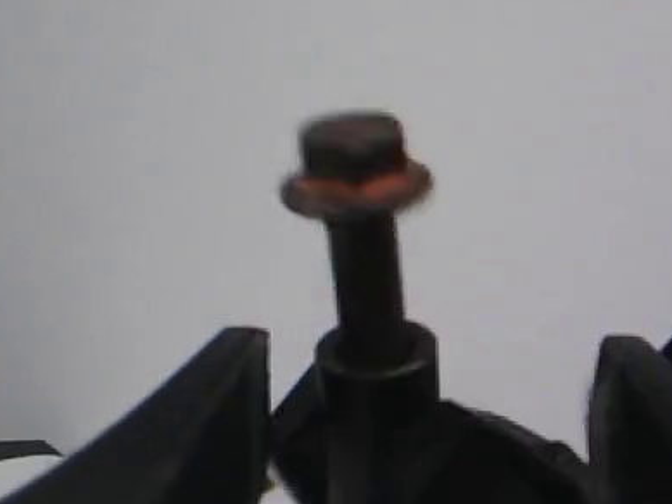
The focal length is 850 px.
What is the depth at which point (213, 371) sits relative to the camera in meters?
0.104

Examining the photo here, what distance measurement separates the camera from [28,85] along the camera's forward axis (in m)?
0.707

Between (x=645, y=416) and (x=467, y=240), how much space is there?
0.478m

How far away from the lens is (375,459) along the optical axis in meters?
0.138

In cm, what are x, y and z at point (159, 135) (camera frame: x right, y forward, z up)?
(-13.5, 66.8, 9.0)

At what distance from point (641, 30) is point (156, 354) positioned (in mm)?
454

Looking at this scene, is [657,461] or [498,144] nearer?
[657,461]

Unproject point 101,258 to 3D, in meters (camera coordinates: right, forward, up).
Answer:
(-0.188, 0.720, -0.003)

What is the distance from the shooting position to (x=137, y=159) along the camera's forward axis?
0.682 meters

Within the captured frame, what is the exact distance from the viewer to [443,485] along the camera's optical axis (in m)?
0.128

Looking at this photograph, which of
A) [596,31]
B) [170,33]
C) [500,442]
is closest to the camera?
[500,442]

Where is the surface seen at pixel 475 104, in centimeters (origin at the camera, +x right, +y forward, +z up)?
(9.1, 54.8, 9.7)

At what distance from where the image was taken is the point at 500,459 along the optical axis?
12.9 centimetres

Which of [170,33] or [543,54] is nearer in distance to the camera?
[543,54]

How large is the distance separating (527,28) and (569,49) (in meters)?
0.030

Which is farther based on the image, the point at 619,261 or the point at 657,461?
the point at 619,261

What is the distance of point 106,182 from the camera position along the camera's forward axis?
69.9cm

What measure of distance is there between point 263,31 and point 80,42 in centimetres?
16.0

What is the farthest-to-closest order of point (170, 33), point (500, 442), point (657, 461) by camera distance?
1. point (170, 33)
2. point (500, 442)
3. point (657, 461)

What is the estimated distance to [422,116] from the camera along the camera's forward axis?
1.859ft

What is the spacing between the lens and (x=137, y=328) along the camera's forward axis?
72.3 centimetres

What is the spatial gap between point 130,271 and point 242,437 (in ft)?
2.040

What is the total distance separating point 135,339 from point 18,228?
137 mm
